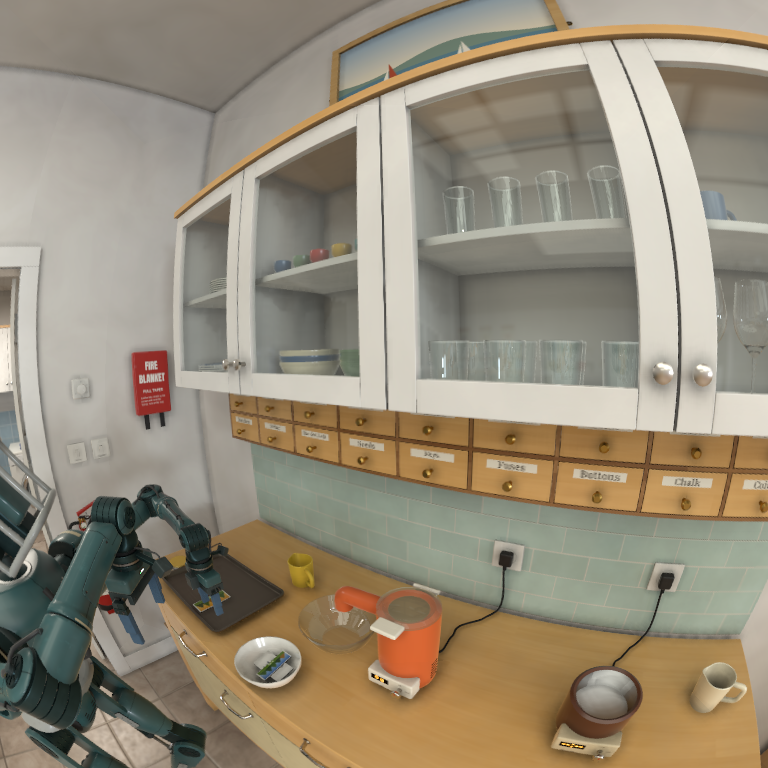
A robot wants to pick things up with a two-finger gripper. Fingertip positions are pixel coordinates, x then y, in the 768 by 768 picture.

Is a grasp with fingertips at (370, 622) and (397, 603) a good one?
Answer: Yes

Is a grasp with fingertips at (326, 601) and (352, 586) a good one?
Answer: No

